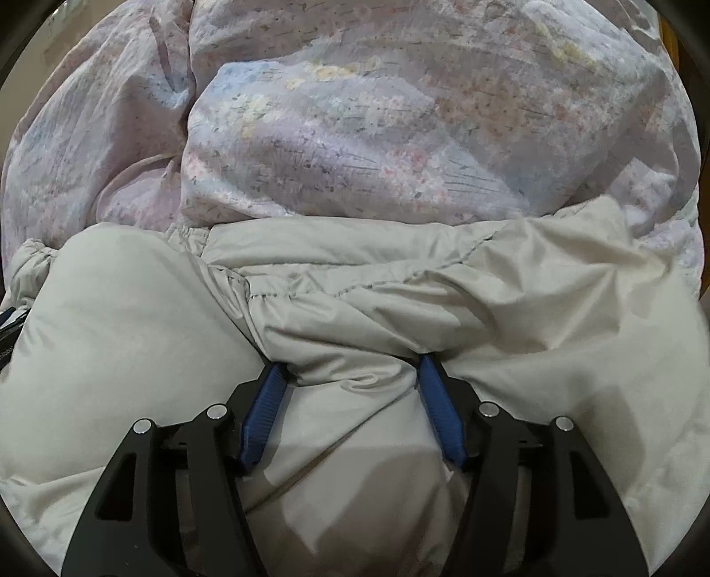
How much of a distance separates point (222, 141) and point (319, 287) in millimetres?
104

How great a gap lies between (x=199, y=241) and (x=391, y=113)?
13.1 cm

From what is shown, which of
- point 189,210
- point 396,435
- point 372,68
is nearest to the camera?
point 396,435

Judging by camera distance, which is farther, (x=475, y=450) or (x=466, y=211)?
(x=466, y=211)

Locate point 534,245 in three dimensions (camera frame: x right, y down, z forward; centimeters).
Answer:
(7.5, -1.8, 9.4)

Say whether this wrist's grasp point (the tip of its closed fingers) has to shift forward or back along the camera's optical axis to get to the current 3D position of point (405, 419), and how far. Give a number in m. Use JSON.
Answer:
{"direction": "back", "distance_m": 0.040}

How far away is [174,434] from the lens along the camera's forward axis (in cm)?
6.2

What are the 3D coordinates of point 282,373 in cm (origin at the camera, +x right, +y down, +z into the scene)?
(-2.8, 3.4, 10.4)

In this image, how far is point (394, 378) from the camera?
0.101 metres

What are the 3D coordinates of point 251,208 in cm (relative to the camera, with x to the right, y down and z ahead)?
(-5.6, -4.4, 14.0)

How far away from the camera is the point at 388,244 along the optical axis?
0.121m

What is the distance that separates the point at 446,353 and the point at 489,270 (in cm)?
3.9

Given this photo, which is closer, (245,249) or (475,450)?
(475,450)

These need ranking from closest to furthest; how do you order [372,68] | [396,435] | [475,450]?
[475,450], [396,435], [372,68]

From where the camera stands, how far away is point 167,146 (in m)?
0.165

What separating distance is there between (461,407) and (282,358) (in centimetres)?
6.9

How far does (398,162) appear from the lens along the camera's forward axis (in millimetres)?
127

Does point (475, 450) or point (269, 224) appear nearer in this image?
point (475, 450)

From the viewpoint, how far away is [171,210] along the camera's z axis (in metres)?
0.173

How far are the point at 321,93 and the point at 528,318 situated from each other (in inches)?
5.75

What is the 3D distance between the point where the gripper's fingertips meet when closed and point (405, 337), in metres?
0.036

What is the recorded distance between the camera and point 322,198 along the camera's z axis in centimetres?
13.7

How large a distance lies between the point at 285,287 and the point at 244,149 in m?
0.082

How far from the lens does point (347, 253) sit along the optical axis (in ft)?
0.399

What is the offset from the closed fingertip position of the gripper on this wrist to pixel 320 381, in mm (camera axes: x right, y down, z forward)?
(-14, 0, -25)

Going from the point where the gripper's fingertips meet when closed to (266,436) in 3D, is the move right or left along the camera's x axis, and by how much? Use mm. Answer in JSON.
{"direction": "left", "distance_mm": 29}

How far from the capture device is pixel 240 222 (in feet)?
0.469
